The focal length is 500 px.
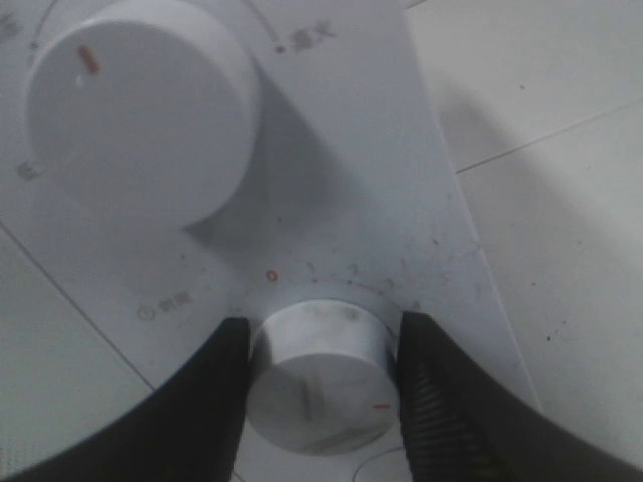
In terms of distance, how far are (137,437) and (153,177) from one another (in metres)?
0.04

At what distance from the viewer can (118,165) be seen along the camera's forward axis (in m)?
0.08

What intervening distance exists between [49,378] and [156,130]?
89mm

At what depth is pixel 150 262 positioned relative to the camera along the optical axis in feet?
0.38

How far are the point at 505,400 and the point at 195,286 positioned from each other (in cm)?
7.1

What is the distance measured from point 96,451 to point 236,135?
4.9cm

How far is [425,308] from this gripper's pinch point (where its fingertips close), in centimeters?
2.7

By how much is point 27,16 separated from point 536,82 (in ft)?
1.49

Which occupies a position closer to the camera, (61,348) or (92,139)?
(92,139)

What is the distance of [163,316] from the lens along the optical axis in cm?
12.3

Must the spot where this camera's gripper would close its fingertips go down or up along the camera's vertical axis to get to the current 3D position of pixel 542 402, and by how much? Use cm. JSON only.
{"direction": "down", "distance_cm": 4.3}

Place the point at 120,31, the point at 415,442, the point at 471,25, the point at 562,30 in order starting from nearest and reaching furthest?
the point at 120,31
the point at 415,442
the point at 562,30
the point at 471,25

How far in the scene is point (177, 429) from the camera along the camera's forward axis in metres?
0.07

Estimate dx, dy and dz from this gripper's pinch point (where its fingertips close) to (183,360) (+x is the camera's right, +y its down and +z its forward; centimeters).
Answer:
(-3.6, 0.5, 1.0)

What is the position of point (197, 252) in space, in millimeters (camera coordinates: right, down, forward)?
(-28, 7, 113)

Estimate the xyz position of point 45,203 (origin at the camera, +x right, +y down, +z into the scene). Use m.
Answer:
(-0.058, -0.004, 0.106)

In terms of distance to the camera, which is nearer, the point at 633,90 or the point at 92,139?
the point at 92,139

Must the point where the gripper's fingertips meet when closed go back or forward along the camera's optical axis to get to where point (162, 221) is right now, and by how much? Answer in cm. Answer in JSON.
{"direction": "back", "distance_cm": 3.0}

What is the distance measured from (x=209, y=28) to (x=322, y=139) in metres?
0.03

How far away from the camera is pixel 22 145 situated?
9.9cm

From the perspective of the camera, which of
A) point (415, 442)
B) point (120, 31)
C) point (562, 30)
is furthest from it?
point (562, 30)

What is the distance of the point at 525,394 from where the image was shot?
142 millimetres

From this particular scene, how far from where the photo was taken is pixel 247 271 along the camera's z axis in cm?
11.6

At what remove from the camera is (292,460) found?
152 millimetres

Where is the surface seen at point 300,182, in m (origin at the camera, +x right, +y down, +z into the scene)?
(-0.004, -0.008, 0.105)

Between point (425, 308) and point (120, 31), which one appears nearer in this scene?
point (120, 31)

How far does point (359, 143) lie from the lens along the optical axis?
0.10 meters
